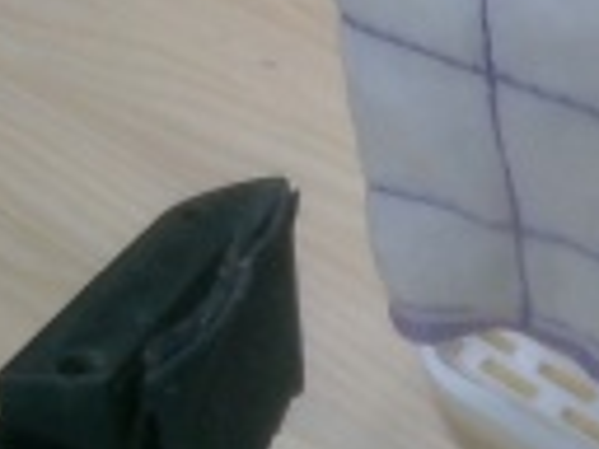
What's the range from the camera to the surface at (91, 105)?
It's roughly 47.9 cm from the lens.

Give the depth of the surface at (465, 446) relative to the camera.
About 31.9 cm from the camera.

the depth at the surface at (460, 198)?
That's 22.3 cm.

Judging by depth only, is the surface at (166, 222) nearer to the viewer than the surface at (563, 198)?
yes

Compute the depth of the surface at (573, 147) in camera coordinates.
I'd estimate 18.9 cm.

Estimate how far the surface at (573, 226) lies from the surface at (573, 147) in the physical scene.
They're about 2.3 cm apart.

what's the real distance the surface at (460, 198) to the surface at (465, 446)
~12.4 cm

